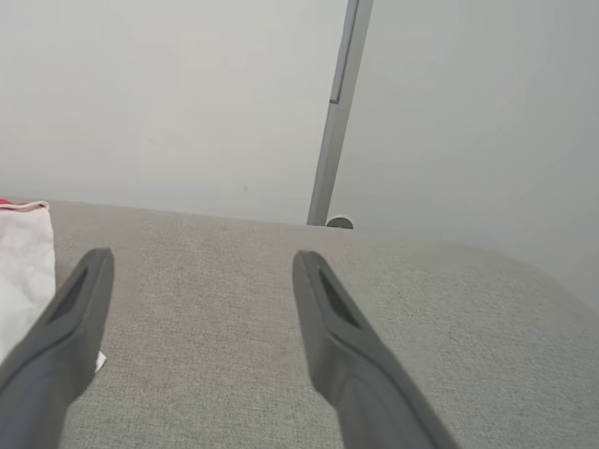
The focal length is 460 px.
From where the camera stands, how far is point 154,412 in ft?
0.77

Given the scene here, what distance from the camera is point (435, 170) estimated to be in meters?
0.76

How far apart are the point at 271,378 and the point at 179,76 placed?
453 mm

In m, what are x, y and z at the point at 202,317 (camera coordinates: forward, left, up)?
(0.308, 0.066, -0.064)

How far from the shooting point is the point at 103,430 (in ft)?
0.72

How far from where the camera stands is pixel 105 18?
1.783ft

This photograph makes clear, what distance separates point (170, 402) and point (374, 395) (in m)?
0.20

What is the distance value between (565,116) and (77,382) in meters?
0.81

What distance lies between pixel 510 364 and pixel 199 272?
228mm

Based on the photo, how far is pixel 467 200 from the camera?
790 mm

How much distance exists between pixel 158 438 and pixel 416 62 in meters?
0.61

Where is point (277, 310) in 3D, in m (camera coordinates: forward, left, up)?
(0.334, 0.017, -0.062)

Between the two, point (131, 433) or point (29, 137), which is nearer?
point (131, 433)

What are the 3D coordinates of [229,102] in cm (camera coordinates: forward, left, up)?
(61.8, 9.6, 16.8)

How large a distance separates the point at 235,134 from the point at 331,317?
575mm

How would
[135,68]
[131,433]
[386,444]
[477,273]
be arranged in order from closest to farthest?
[386,444] < [131,433] < [477,273] < [135,68]

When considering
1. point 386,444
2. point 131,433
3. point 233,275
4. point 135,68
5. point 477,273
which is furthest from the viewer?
point 135,68

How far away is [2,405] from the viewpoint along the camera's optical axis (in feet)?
0.20

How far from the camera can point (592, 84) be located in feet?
2.41

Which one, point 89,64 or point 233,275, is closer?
point 233,275

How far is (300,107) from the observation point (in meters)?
0.64

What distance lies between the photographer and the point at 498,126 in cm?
74.0

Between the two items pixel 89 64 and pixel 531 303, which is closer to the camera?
pixel 531 303
